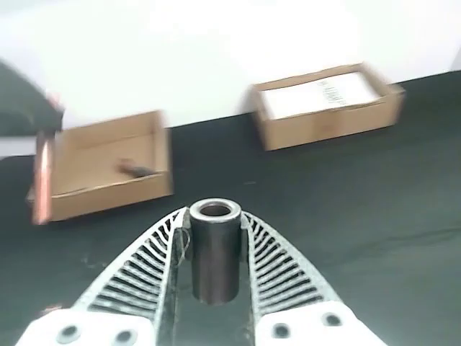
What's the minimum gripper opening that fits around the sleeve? Just about 1.9 cm.
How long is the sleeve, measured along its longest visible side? around 4.3 cm
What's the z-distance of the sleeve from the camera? The camera is 12.5 cm from the sleeve.
